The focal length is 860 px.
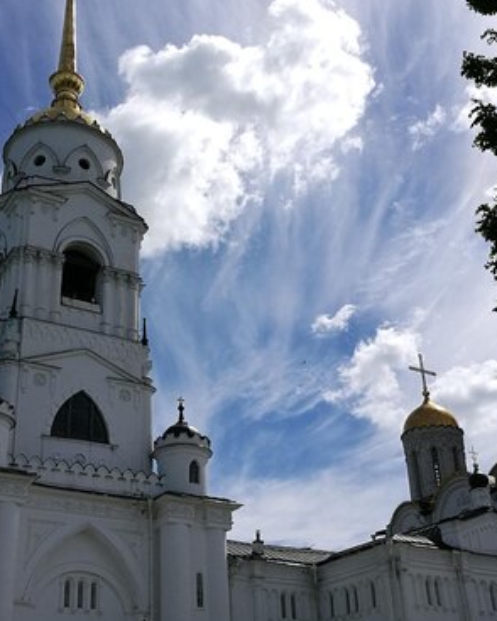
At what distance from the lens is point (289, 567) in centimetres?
3491

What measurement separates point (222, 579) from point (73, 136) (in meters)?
19.8

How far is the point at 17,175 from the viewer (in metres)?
36.9

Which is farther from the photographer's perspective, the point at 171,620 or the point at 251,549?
the point at 251,549

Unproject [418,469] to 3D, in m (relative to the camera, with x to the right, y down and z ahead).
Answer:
(9.43, 8.87, 49.04)

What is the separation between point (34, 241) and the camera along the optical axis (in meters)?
34.0

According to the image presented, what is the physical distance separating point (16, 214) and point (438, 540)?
70.4 ft

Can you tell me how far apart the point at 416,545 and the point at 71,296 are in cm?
1684

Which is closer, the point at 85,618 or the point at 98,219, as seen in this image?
the point at 85,618

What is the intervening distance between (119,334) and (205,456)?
6.24 metres

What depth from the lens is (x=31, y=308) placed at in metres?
32.5

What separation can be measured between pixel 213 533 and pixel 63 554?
5.41 meters

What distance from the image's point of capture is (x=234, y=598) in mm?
32782

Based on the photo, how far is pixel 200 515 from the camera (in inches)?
1211

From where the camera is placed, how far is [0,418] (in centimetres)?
2834

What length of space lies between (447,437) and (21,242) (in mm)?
27258

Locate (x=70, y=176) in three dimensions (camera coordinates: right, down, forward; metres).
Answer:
(-7.68, -5.75, 36.68)

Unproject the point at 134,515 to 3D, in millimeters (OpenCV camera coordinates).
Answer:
(-4014, 7172, 30094)

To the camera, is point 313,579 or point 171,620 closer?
point 171,620

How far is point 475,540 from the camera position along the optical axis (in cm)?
3507

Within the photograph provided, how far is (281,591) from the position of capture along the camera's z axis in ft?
113
